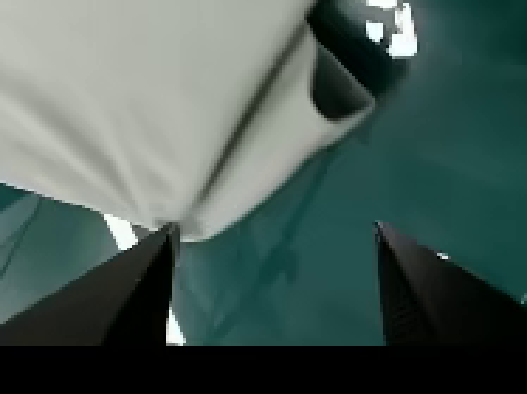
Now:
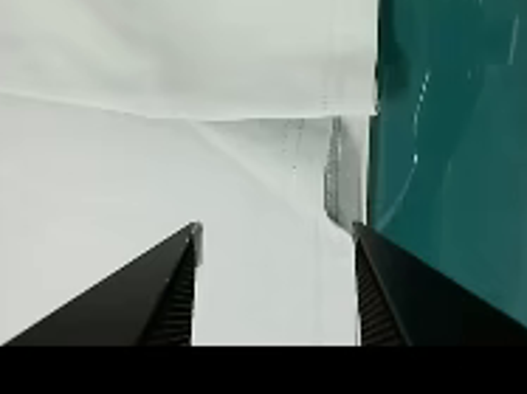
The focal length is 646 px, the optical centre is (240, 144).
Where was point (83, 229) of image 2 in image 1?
[99, 63]
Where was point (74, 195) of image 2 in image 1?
[76, 14]
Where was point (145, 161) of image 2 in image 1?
out of view
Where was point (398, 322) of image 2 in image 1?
on the gripper
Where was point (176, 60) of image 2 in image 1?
out of view
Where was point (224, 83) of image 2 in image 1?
out of view
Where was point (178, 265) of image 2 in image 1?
on the gripper
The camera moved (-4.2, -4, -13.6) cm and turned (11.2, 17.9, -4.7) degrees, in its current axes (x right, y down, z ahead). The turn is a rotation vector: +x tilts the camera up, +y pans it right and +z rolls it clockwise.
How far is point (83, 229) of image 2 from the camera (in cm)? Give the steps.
Same point in image 1: (99, 63)
Lens distortion: small
Without the rotation = (99, 63) rotated by (-11.2, -17.9, 4.7) degrees = (-131, 167)
Shift in x = -131 − 83 = -214 px
Pixels from centre = -131 − 240 = -371 px
Depth = (focal length × move right − pixels from centre × move ahead) / shift = (646 × (-4.2) − (-371) × (-13.6)) / (-214) = (-2713.2 − 5045.6) / (-214) = -7758.8 / (-214) = 36.3 cm
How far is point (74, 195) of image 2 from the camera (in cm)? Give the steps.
Same point in image 1: (76, 14)
Lens distortion: small
Without the rotation = (76, 14) rotated by (-11.2, -17.9, 4.7) degrees = (-151, 111)
Shift in x = -151 − 74 = -225 px
Pixels from centre = -151 − 240 = -391 px
Depth = (focal length × move right − pixels from centre × move ahead) / shift = (646 × (-4.2) − (-391) × (-13.6)) / (-225) = (-2713.2 − 5317.6) / (-225) = -8030.8 / (-225) = 35.7 cm
